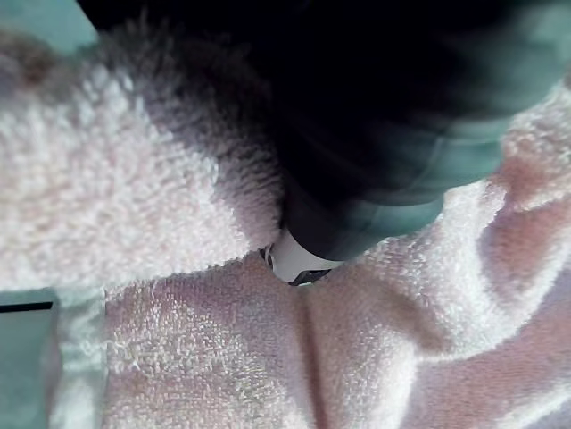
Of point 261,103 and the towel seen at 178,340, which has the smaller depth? Point 261,103, it seems.
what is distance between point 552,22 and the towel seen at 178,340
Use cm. Somewhere around 13.5 centimeters.
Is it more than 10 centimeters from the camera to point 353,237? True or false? false
